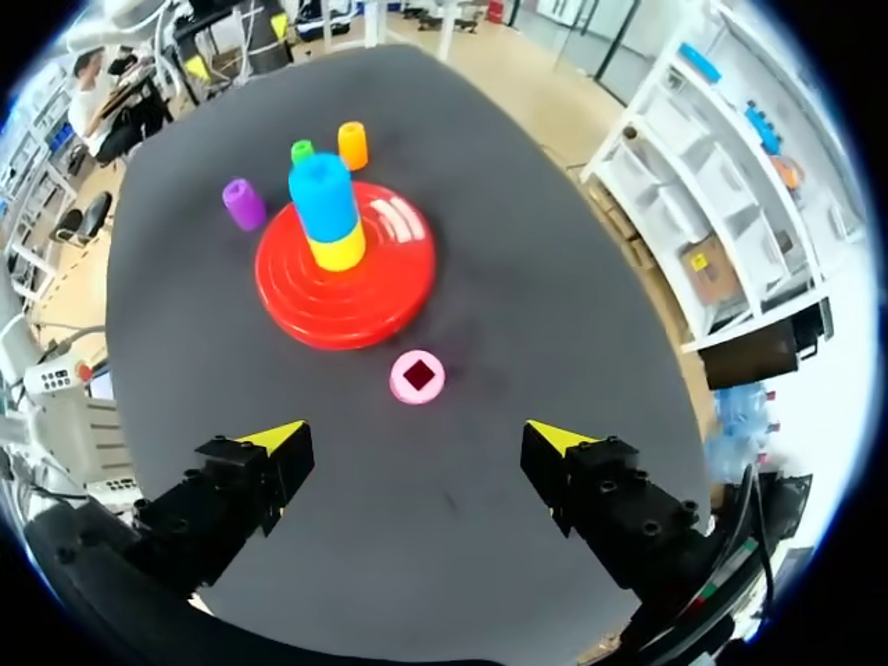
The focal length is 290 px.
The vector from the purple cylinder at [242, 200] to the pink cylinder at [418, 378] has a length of 9.4 in.
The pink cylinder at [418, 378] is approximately 1.4 in in width.
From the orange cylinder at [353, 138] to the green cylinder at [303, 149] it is 2.2 in.
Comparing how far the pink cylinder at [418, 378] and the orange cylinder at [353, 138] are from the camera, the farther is the orange cylinder.
